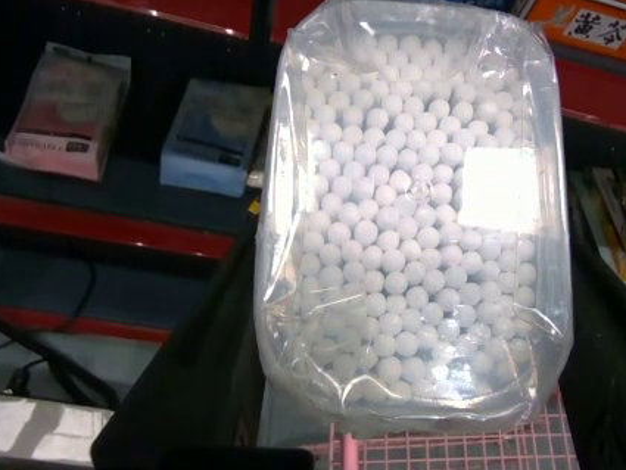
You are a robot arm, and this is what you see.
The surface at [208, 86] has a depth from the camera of 77.6 centimetres.
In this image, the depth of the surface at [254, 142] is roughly 73.7 centimetres.
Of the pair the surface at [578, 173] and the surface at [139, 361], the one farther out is the surface at [139, 361].
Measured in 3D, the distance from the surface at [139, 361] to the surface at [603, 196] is 97.3 centimetres.
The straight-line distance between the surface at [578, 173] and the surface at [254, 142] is 57.2 centimetres.
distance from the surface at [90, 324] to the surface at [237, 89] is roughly 57.1 centimetres
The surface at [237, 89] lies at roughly 78.5 centimetres from the camera.
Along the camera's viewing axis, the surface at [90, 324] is 101.0 centimetres out.
